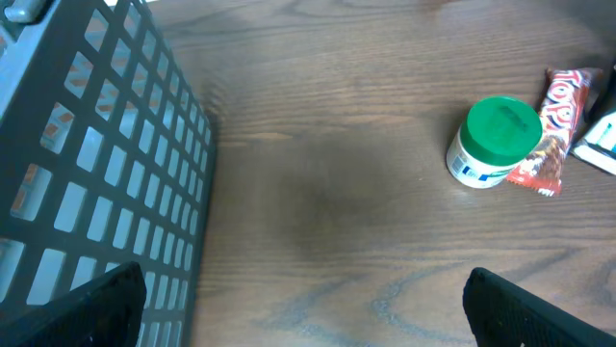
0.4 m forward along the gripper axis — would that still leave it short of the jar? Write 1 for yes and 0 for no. 0
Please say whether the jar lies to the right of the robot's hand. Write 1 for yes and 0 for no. 1
